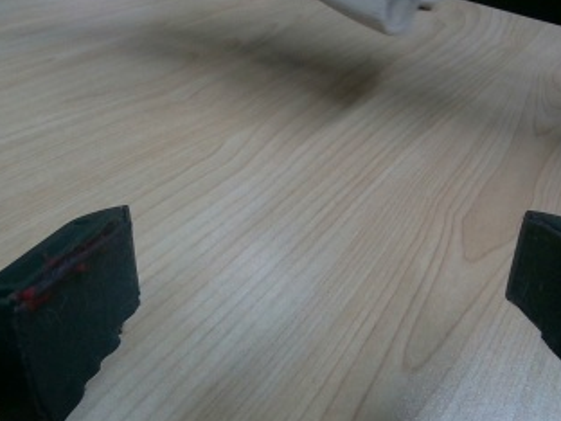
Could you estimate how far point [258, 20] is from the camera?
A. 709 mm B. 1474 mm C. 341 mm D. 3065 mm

C

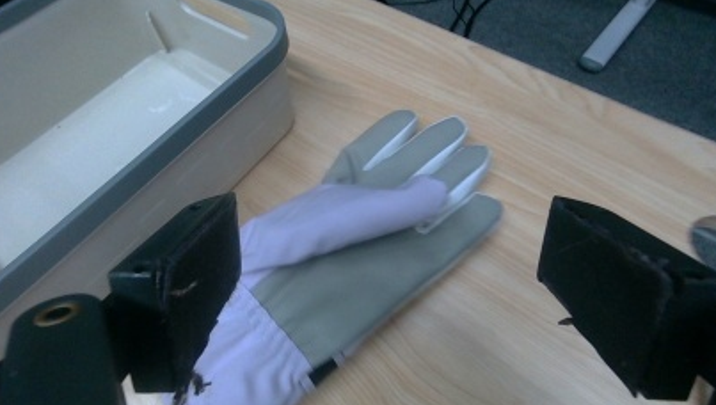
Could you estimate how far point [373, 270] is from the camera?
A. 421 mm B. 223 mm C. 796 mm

B

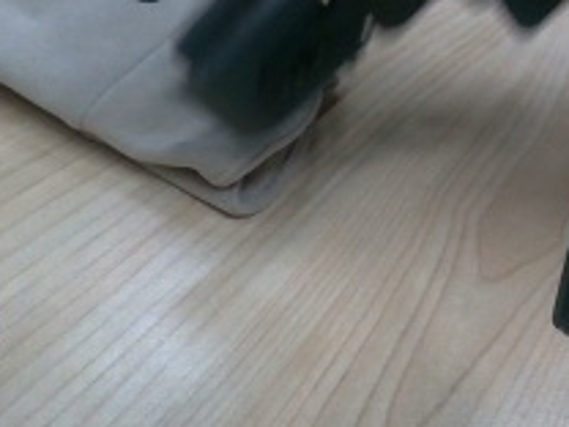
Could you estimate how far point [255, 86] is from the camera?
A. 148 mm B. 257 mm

A

